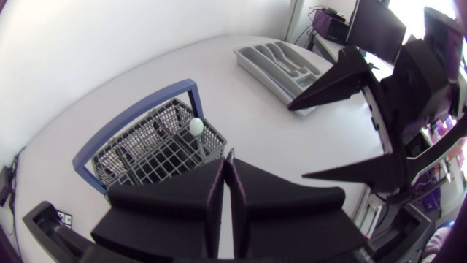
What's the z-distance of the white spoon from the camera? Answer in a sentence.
It's about 10.1 inches away.
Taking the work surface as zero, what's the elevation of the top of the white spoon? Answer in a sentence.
It reaches 5.9 inches.
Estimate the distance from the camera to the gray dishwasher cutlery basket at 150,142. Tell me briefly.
10.4 inches.
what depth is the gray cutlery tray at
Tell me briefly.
Looks like 22.0 inches.
